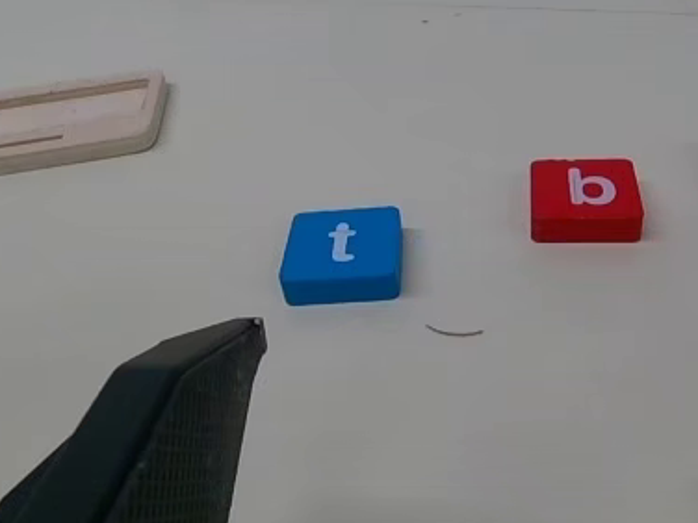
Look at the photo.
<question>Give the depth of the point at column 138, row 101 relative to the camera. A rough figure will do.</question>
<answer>approximately 31 cm</answer>
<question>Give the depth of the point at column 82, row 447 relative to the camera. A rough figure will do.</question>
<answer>approximately 7 cm</answer>
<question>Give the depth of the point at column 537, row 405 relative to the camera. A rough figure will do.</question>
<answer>approximately 16 cm</answer>
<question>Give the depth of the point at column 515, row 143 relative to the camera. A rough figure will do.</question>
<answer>approximately 25 cm</answer>
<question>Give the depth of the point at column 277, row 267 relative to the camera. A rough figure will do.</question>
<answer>approximately 21 cm</answer>
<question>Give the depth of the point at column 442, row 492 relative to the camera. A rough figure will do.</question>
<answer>approximately 14 cm</answer>
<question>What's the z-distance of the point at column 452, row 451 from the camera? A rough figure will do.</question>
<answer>approximately 15 cm</answer>
